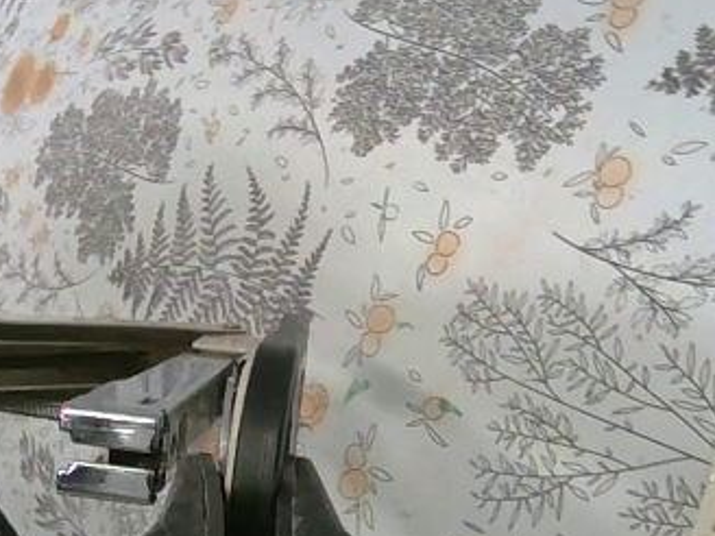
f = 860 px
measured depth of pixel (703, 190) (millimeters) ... 255
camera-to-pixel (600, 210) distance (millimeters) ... 274
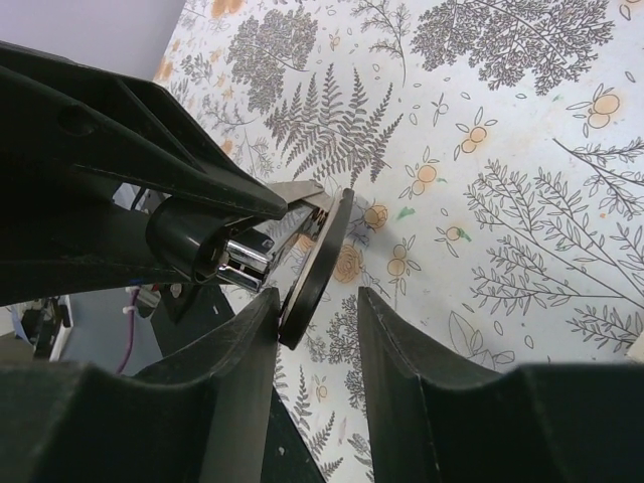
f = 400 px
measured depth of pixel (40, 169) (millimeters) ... 139
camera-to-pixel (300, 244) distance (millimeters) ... 313
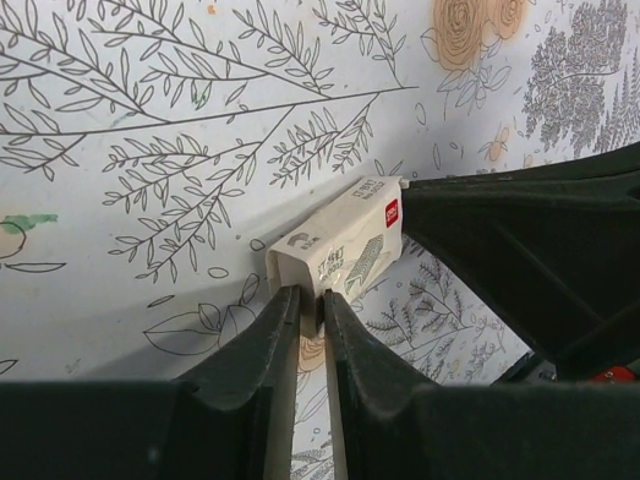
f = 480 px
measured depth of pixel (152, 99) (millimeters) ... 114
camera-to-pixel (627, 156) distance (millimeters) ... 157
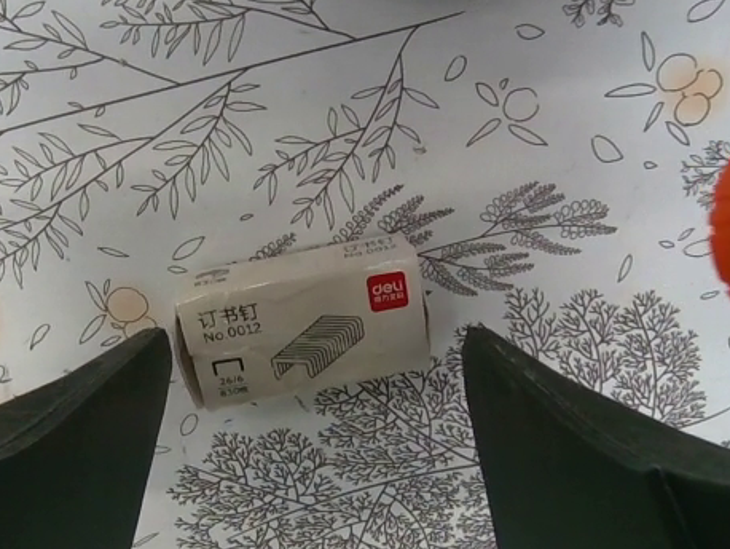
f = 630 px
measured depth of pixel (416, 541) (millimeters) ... 189
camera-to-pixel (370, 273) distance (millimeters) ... 137
